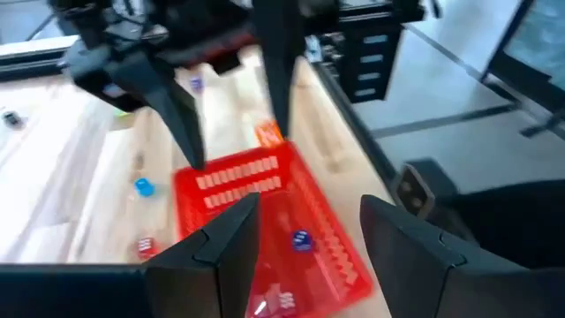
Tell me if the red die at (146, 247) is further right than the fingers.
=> no
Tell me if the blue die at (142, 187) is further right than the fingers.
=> no
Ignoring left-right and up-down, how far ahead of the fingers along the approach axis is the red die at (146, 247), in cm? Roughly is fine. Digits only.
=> 12
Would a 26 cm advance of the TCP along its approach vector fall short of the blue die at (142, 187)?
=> no
